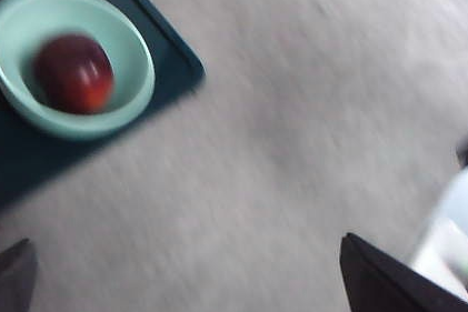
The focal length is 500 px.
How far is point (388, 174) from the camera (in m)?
0.546
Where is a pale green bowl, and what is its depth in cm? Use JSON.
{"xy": [35, 12], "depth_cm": 40.6}
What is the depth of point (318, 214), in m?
0.477
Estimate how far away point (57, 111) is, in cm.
39.0
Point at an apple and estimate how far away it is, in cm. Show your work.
Location: (72, 64)
Endpoints: (55, 38), (95, 111)
Size in pixels = sqrt((95 - 55)**2 + (111 - 38)**2) = 83 px
Physical size ~ 6.3 cm
Depth = focal length * physical size / size in pixels = 500 * 6.3 / 83 = 38.0 cm
